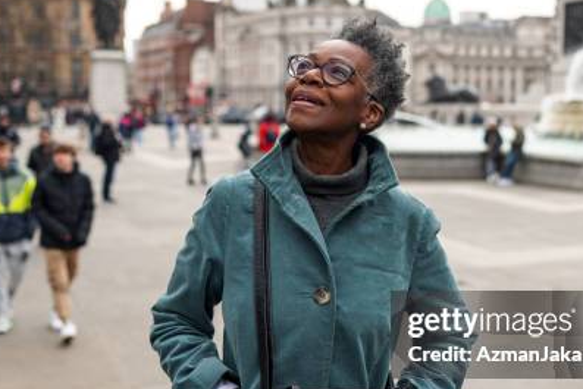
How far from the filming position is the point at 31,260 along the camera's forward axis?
1149 centimetres

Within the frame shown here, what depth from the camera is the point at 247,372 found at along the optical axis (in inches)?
89.3

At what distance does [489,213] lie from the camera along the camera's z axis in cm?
1566

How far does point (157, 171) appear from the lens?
981 inches

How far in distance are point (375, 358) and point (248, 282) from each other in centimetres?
39

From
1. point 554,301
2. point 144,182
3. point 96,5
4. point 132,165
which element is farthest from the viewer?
point 96,5

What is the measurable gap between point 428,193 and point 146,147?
19391mm

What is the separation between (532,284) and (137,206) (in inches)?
359

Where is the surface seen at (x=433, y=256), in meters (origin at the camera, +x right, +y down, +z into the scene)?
(0.39, 0.17, 2.52)

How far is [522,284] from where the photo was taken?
9.55 m

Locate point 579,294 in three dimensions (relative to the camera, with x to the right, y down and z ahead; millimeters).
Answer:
(1013, 351, 3193)

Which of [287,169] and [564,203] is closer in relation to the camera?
[287,169]

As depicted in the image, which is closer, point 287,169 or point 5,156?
point 287,169

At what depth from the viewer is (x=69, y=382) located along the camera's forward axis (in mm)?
6473

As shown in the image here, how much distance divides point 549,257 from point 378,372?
30.5ft

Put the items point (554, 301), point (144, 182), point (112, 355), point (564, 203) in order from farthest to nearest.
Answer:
point (144, 182) > point (564, 203) > point (112, 355) > point (554, 301)

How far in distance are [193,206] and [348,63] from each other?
14.7 metres

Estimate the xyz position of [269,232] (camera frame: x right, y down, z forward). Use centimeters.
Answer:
(-5, 10, 228)

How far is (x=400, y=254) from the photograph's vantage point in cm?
238

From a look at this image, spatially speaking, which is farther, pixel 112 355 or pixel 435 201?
pixel 435 201

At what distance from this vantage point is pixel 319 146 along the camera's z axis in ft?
7.97

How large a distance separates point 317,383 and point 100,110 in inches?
1709

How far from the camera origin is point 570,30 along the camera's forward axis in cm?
4119
